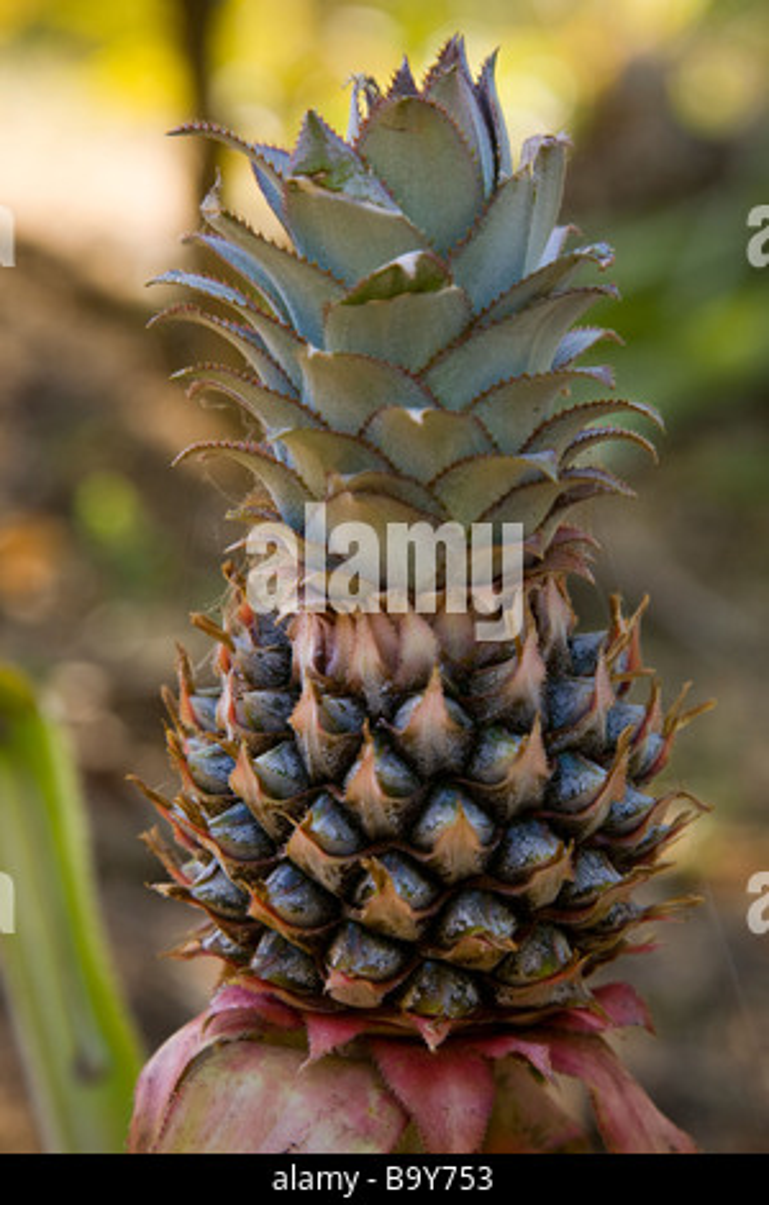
Input: What's the straight distance from the pineapple fruit at (380, 716) over to the pineapple crown at (411, 319), in metres? Leave out the unit.
Output: 0.074
Input: Give me the longest visible dimension of the pineapple fruit. Give it in metres. Leave out the unit.
Output: 0.186
Input: gripper aperture needed for the pineapple fruit, in metres? Leave out the unit.
Output: 0.081
Input: Does the pineapple crown surpass 0.12 m in width? (Y/N)
Output: N
